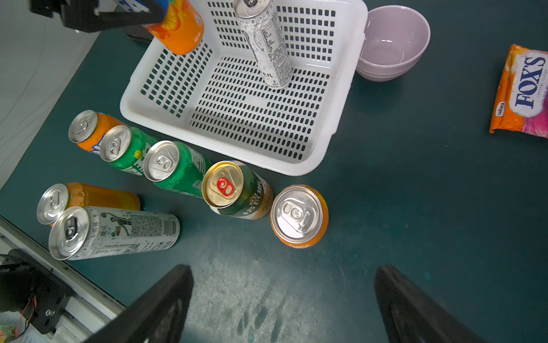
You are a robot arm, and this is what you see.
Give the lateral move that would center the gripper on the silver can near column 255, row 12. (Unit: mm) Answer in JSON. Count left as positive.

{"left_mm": 34}

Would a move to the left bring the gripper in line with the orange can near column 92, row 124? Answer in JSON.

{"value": true}

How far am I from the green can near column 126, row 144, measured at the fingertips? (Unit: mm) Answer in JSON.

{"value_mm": 307}

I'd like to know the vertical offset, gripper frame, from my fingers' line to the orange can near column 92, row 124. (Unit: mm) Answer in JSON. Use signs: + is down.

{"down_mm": -8}

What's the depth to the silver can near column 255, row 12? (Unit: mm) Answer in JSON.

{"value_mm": 253}

